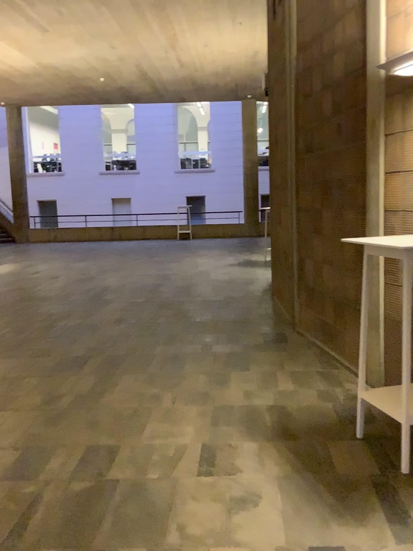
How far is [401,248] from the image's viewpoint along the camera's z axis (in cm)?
294

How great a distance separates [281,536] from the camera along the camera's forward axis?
2.46m

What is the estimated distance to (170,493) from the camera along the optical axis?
2.85m

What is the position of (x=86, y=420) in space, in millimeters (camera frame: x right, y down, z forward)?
(-776, 934, 3800)

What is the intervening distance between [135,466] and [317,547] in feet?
3.71

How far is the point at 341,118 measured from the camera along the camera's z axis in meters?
4.57

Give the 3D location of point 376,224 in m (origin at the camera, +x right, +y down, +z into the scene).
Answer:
(1.19, -0.36, 4.00)

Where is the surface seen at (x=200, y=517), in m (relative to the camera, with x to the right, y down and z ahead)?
(-0.03, 1.09, 2.63)

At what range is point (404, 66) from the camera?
10.1ft

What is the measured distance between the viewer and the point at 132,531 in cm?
255

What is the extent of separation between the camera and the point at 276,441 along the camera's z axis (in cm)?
338

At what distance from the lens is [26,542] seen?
251cm

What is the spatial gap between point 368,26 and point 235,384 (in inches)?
108

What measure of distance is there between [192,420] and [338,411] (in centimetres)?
96

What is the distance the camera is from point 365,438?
11.0ft
